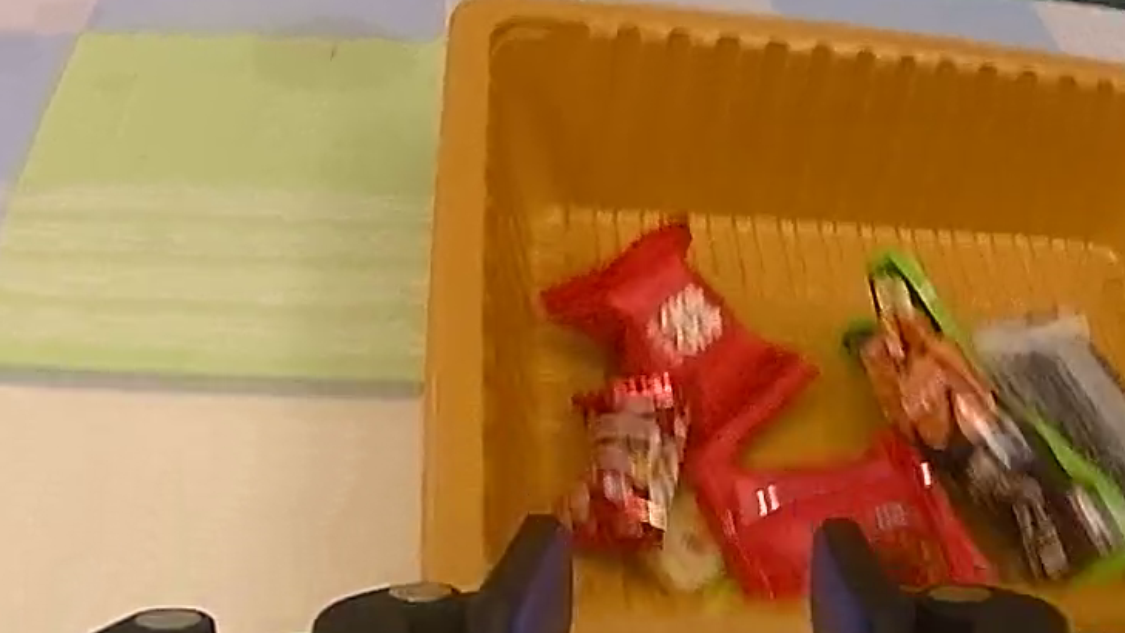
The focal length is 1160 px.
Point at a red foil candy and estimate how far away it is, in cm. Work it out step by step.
Location: (645, 306)
Endpoints: (609, 261), (756, 427)
Apparent span = √((756 − 609)² + (427 − 261)²) = 222 px
Physical span ≈ 6.2 cm
Distance = focal length × physical span ÷ apparent span = 1160 × 6.2 ÷ 222 = 32.4 cm
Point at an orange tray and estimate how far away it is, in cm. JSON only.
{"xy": [1116, 195], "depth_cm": 40.9}
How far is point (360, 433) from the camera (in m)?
0.305
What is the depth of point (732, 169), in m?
0.380
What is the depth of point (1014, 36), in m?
0.552
